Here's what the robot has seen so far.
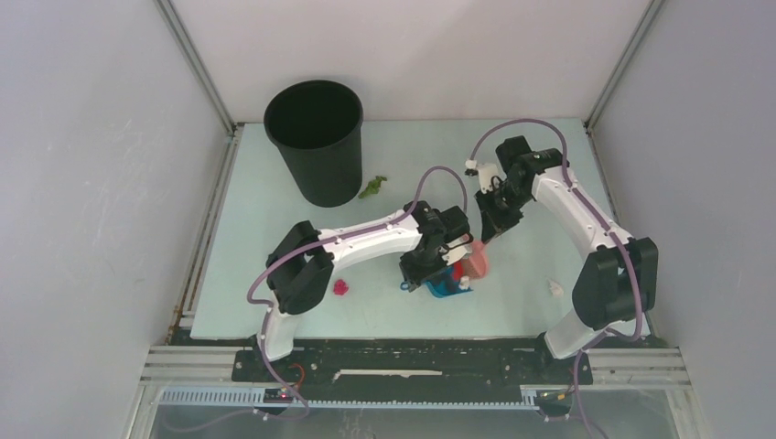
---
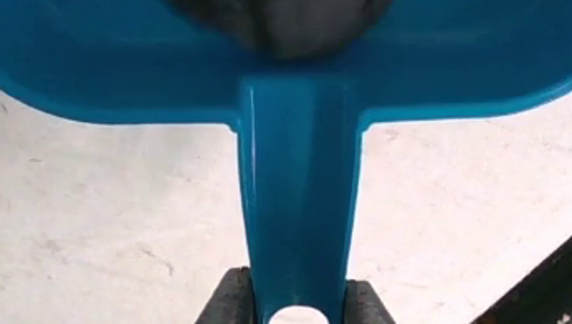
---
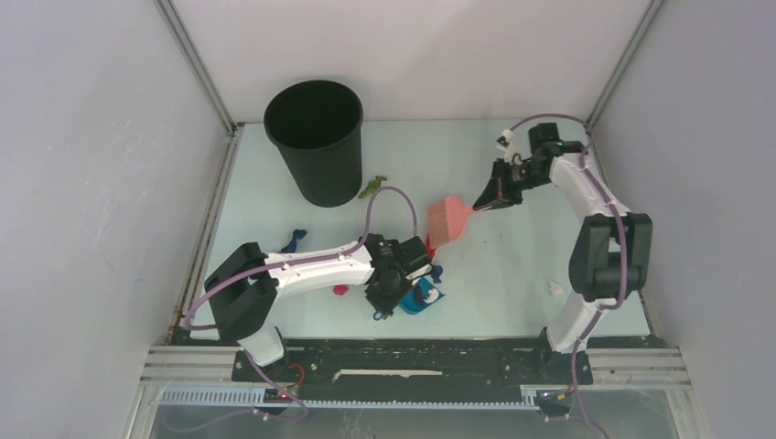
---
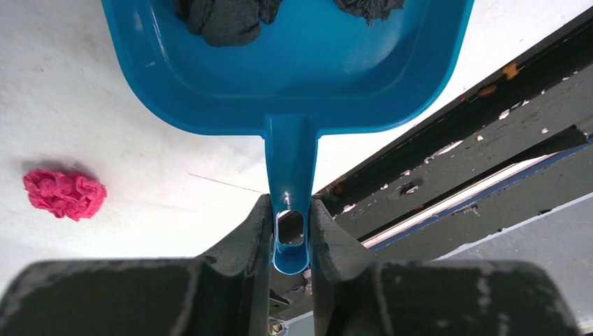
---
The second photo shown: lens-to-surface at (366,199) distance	209 mm
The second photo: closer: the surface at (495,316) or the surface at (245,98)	the surface at (245,98)
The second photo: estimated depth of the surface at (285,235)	126 mm
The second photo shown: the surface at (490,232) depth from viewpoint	222 mm
